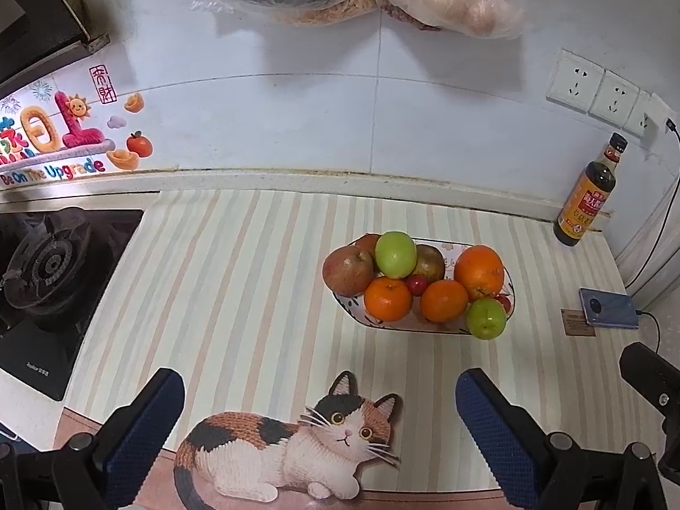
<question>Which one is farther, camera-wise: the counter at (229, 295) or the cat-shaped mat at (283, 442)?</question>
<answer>The counter.</answer>
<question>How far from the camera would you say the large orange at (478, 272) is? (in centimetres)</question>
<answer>40.7 centimetres.</answer>
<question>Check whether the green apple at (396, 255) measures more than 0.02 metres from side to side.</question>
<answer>Yes.</answer>
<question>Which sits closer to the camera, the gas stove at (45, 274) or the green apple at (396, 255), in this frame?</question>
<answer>The green apple.</answer>
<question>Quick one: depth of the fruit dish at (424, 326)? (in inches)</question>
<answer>17.2 inches.</answer>
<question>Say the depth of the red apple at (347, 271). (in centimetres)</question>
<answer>41.2 centimetres.</answer>
